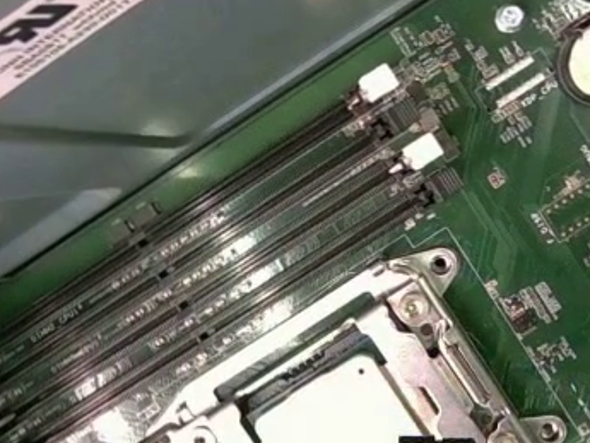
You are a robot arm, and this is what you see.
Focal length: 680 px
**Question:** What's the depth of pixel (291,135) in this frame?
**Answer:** Roughly 7.3 inches

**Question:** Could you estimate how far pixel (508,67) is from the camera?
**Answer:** Roughly 7.0 inches

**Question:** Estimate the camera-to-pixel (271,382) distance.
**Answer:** Roughly 7.6 inches

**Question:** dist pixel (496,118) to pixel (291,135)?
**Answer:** Roughly 2.2 inches

